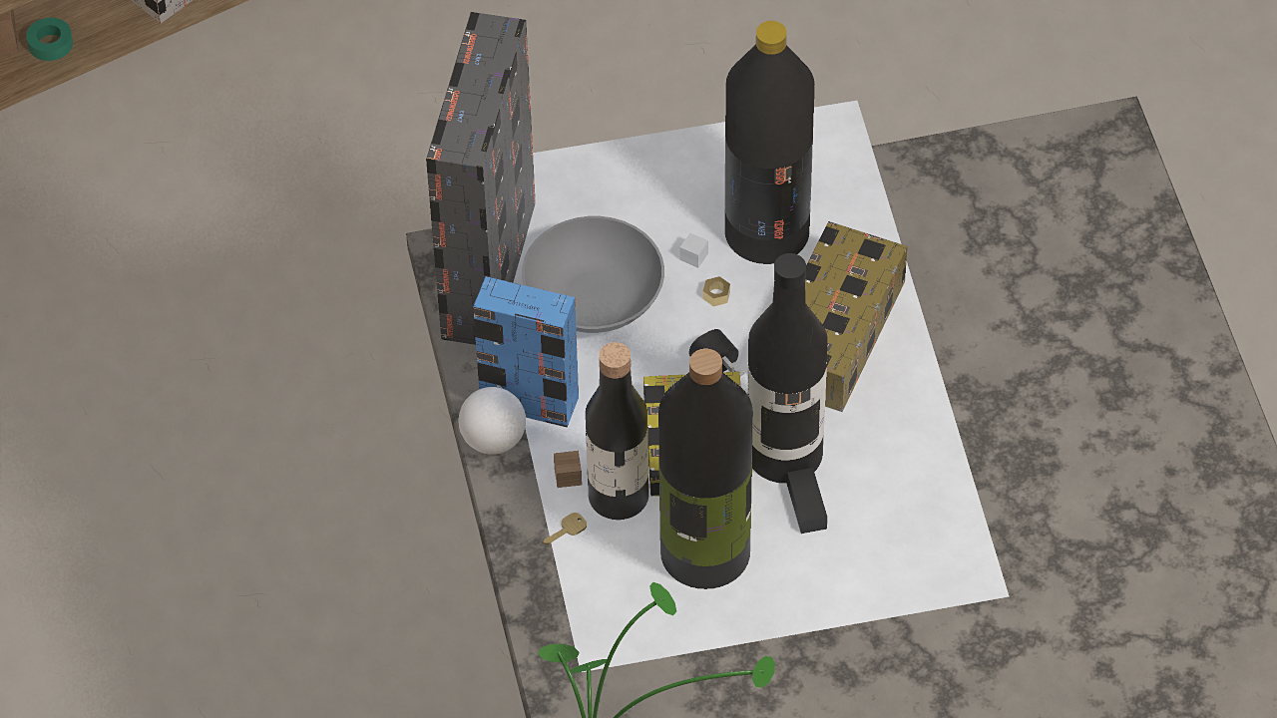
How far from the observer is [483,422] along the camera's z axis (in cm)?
400.9

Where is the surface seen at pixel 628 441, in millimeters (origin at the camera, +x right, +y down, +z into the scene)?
(-10, 79, 3905)

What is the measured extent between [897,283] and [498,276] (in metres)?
0.407

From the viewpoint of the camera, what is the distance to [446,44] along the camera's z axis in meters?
5.349

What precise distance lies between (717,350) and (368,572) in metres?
0.902

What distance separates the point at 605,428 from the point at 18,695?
1153mm

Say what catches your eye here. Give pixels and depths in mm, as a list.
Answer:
- box [852, 299]: 4091 mm
- bottle [768, 149]: 4047 mm

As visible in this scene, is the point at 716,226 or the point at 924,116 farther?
the point at 924,116

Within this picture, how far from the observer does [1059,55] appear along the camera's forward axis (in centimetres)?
532.5

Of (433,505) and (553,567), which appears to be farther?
(433,505)

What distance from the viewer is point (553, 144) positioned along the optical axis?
5.246 m

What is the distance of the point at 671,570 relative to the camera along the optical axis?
12.990 ft

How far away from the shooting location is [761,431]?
397.6cm

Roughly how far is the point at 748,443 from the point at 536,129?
1.519 m

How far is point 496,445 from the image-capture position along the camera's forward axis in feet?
13.184

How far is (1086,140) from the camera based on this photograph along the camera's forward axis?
4290mm

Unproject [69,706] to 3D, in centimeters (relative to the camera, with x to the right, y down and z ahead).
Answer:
(-66.2, 40.4, 474.8)

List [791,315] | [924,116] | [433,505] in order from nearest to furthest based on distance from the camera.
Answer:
1. [791,315]
2. [433,505]
3. [924,116]
